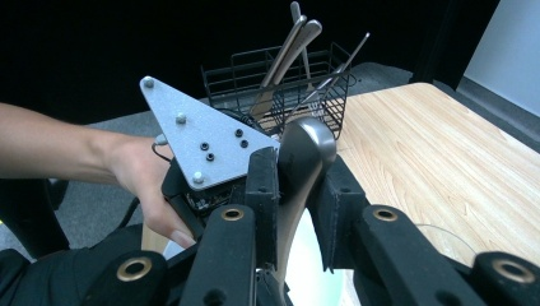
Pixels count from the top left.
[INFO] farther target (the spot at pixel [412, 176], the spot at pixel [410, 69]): the spot at pixel [410, 69]
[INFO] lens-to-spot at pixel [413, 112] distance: 53 centimetres
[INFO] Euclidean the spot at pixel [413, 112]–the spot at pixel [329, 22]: 110 centimetres
